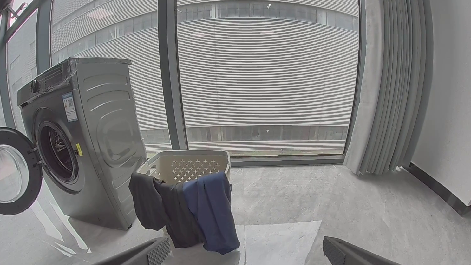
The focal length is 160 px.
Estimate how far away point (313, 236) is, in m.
0.71
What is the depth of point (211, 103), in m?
1.21
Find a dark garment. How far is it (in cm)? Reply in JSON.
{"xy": [160, 204], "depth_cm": 54.8}
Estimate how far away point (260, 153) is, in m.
1.41
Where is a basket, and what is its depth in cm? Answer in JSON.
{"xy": [173, 166], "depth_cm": 81.9}
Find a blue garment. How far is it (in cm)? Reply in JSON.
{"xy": [206, 194], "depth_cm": 54.5}
